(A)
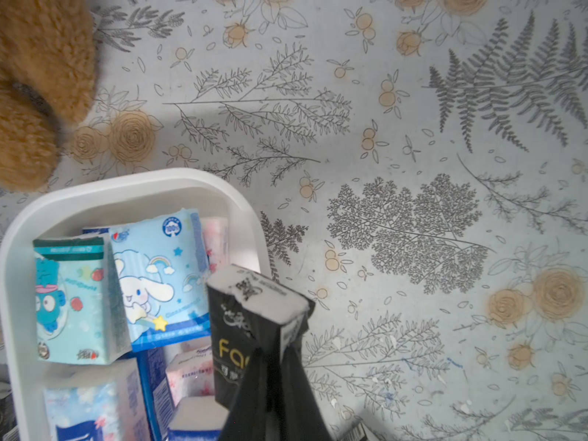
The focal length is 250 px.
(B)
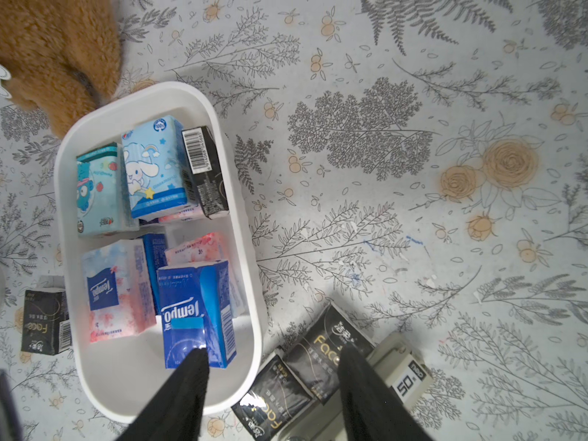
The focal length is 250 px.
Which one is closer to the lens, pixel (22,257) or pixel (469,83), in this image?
Pixel (469,83)
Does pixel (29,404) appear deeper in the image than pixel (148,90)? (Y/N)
Y
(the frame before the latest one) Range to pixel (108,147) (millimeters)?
196 millimetres
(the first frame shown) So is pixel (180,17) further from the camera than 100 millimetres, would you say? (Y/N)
Y
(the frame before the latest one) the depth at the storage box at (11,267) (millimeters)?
135 millimetres
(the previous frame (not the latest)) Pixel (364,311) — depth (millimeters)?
208 millimetres
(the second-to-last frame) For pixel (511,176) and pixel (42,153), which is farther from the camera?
Pixel (511,176)
